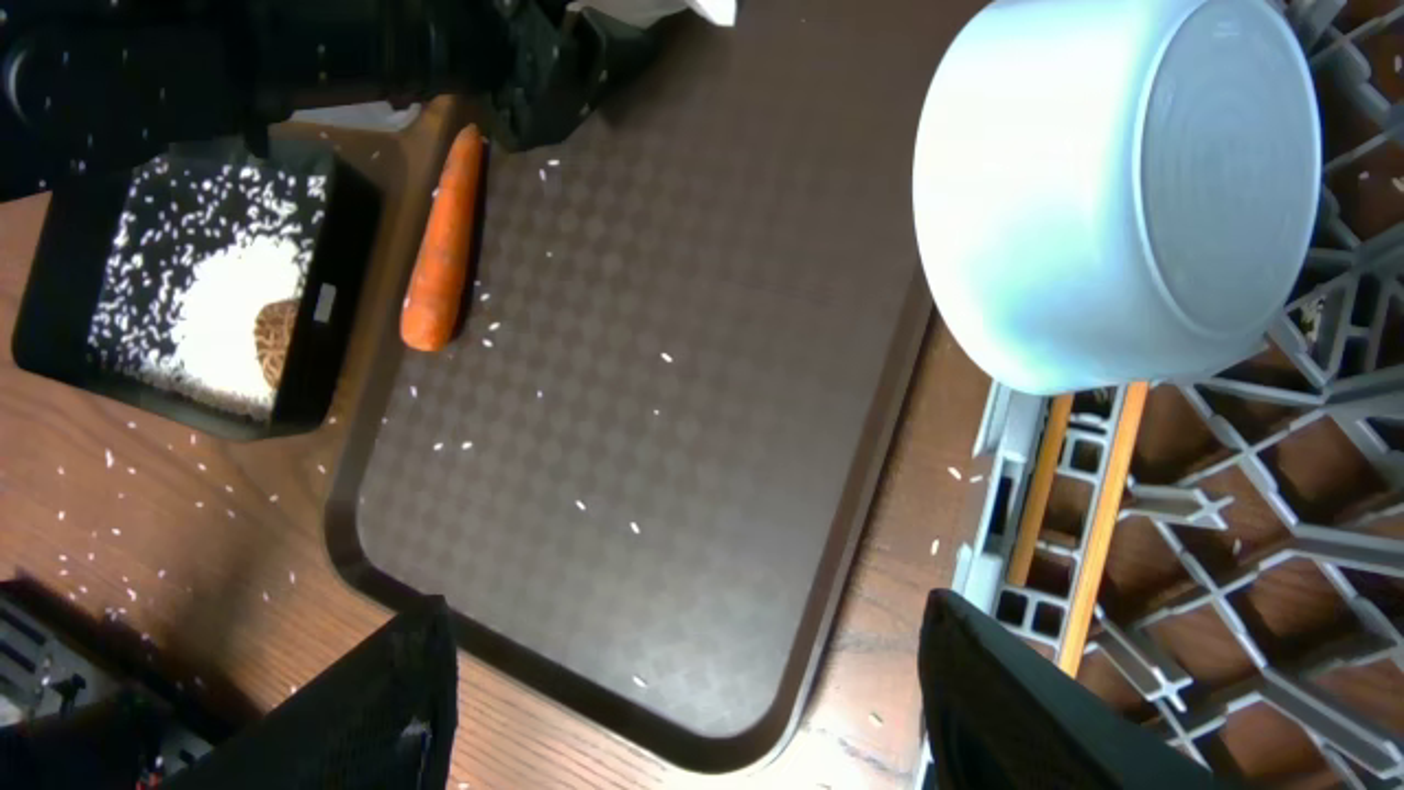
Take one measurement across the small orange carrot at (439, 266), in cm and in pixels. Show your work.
True size ≈ 13.5 cm
Edges: (422, 349), (470, 126)
Apparent size = √((470 − 422)² + (349 − 126)²) = 228 px
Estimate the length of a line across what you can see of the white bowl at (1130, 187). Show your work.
True size ≈ 10.8 cm
Edges: (913, 198), (1317, 198)
Apparent size = 1317 − 913 = 404 px
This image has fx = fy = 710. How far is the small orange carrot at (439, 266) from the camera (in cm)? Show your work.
Distance = focal length × true size / apparent size = 710 × 13.5 / 228 = 42.0 cm
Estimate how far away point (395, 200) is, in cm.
44.8
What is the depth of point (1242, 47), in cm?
16.9
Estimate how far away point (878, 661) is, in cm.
31.5
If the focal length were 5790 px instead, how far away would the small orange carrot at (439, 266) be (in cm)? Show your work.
Distance = focal length × true size / apparent size = 5790 × 13.5 / 228 = 342.8 cm
